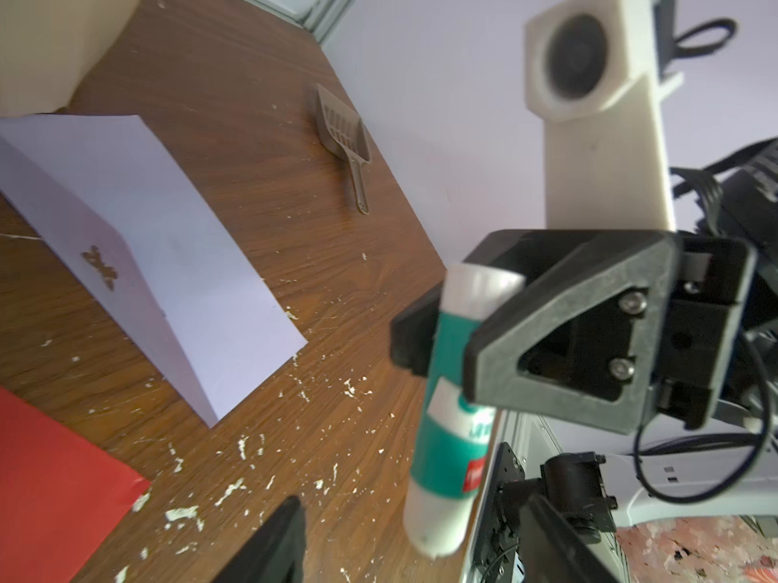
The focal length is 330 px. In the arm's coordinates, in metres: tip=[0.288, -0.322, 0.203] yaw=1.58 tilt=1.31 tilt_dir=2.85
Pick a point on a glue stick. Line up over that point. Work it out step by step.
Glue stick: pixel (450, 433)
Going straight down, the gripper lands at: (178, 561)
Offset right in the picture ≈ -0.002 m
Offset up in the picture ≈ 0.013 m
Picture right, in the arm's axes = (cos(yaw), sin(yaw)) = (cos(1.58), sin(1.58)) = (-0.009, 1.000)
Picture up, in the arm's axes = (-sin(yaw), cos(yaw)) = (-1.000, -0.009)
Move = offset right × picture right + offset up × picture up = -0.002 × (-0.009, 1.000) + 0.013 × (-1.000, -0.009) = (-0.013, -0.002) m
Goal = tip + move = (0.288, -0.322) + (-0.013, -0.002) = (0.275, -0.324) m
Length of the move = √((-0.013)² + (-0.002)²) = 0.013 m
Already lined up (within 0.02 m)? 0.013 < 0.02, so yes
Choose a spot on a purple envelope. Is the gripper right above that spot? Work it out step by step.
Purple envelope: pixel (146, 253)
Going straight down, the gripper lands at: (178, 561)
Offset right in the picture ≈ -0.095 m
Offset up in the picture ≈ 0.163 m
Picture right, in the arm's axes = (cos(yaw), sin(yaw)) = (cos(1.58), sin(1.58)) = (-0.009, 1.000)
Picture up, in the arm's axes = (-sin(yaw), cos(yaw)) = (-1.000, -0.009)
Move = offset right × picture right + offset up × picture up = -0.095 × (-0.009, 1.000) + 0.163 × (-1.000, -0.009) = (-0.162, -0.096) m
Goal = tip + move = (0.288, -0.322) + (-0.162, -0.096) = (0.126, -0.418) m
Length of the move = √((-0.162)² + (-0.096)²) = 0.188 m
Lined up (within 0.02 m)? 0.188 ≥ 0.02, so no
